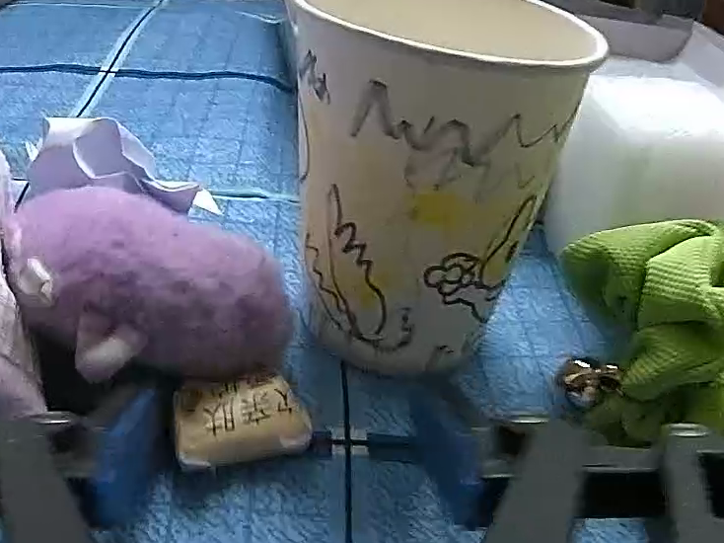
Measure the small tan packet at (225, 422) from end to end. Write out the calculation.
Real size ≈ 3.1 cm
Opposite edges: (171, 428), (309, 415)
Size in pixels = √((309 - 171)² + (428 - 415)²) = 139 px
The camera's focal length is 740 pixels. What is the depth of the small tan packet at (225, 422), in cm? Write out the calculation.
Distance from the camera = focal length × real size / size in pixels = 740 × 3.1 / 139 = 16.5 cm
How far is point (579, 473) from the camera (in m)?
0.084
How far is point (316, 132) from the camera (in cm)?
16.9
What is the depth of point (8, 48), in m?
0.366
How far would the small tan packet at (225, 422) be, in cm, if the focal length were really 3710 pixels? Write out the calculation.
Distance from the camera = focal length × real size / size in pixels = 3710 × 3.1 / 139 = 82.7 cm
